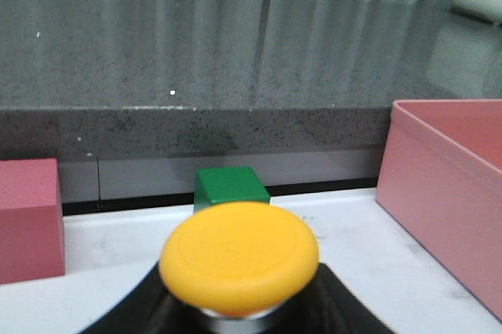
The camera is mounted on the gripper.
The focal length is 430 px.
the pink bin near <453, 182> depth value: 34 cm
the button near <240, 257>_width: 4 cm
